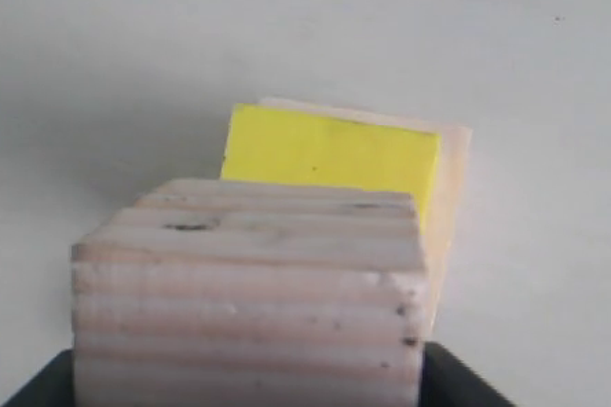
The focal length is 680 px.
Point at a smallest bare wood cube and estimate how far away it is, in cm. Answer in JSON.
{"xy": [248, 316], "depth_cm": 9.1}
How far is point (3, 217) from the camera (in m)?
0.386
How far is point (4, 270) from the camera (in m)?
0.387
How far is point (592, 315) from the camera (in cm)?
30.3
